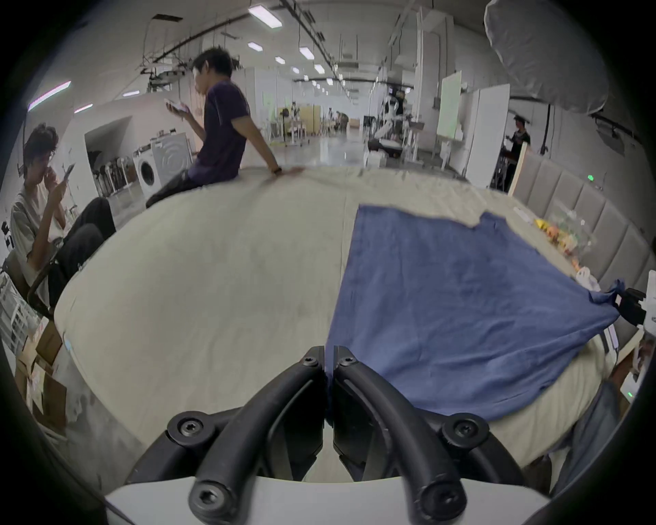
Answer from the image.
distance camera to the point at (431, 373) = 209 mm.
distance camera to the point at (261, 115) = 4976 mm.
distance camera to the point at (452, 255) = 413 mm.
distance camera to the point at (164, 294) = 305 mm.
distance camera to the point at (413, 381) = 205 mm.
